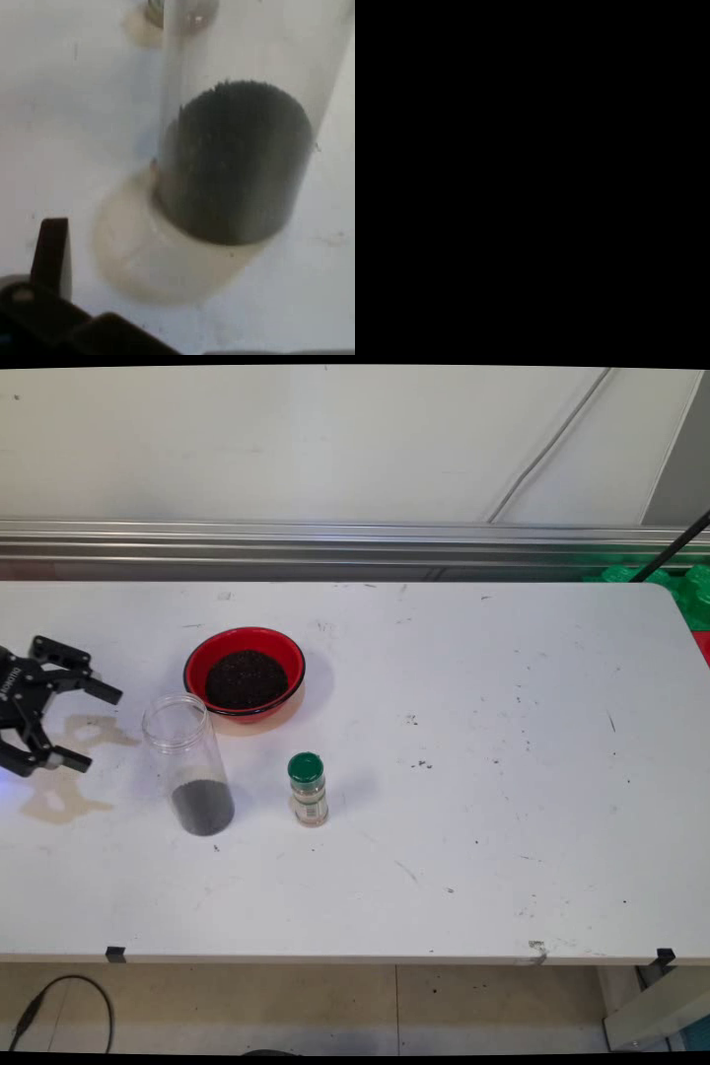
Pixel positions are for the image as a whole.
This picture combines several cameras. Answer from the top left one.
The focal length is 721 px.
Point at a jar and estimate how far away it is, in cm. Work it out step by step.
Pixel: (254, 54)
Edge pixels: (164, 9), (347, 42)
Apparent size = √((347 - 164)² + (42 - 9)²) = 186 px
True size ≈ 6.0 cm
Depth = focal length × true size / apparent size = 721 × 6.0 / 186 = 23.3 cm
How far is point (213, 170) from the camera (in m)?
0.28
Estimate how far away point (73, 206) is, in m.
0.34
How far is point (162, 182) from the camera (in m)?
0.32
